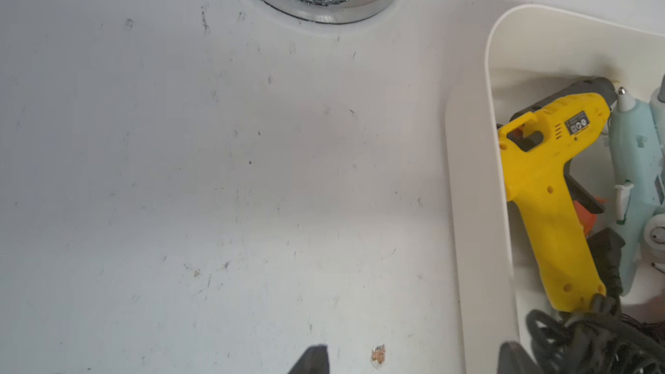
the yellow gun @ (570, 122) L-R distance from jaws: Right: 0.131 metres
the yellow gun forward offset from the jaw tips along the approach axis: 0.150 metres
